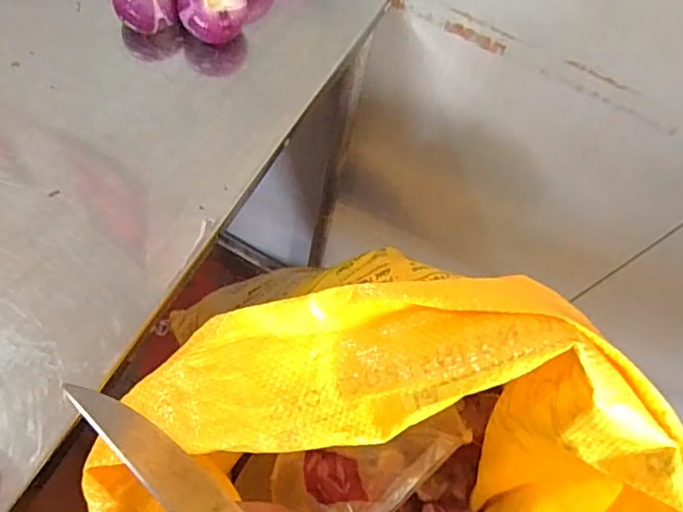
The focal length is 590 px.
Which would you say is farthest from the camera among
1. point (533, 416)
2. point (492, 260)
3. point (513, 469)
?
point (492, 260)

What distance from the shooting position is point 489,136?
2.156ft

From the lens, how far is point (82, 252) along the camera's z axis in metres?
0.414

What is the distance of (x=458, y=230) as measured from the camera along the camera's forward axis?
0.813m

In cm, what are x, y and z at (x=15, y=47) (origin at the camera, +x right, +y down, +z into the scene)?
(-26.9, -17.0, 48.0)

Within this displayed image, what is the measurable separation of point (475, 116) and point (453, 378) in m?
0.418

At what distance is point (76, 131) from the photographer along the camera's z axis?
0.450 metres

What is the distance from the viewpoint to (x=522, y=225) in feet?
2.431

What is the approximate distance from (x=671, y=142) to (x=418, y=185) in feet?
0.937

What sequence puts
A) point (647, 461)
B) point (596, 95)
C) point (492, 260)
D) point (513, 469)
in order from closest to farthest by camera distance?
point (647, 461)
point (513, 469)
point (596, 95)
point (492, 260)

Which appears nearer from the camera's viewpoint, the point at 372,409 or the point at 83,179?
the point at 372,409

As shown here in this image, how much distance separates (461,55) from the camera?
594mm

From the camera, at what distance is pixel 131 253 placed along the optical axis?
16.41 inches

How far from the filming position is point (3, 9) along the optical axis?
1.620ft

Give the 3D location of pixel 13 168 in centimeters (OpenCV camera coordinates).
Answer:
(-24.8, -6.5, 43.1)

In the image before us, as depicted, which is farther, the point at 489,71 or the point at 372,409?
the point at 489,71

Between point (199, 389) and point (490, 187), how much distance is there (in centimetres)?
50.2

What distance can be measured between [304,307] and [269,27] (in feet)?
1.015

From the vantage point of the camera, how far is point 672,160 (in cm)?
57.7

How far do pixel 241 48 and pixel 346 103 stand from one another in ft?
0.625

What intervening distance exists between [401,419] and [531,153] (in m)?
0.420

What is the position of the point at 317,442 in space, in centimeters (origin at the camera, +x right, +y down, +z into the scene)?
(-1.3, 9.9, 30.6)

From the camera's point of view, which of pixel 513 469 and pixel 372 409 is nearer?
pixel 372 409
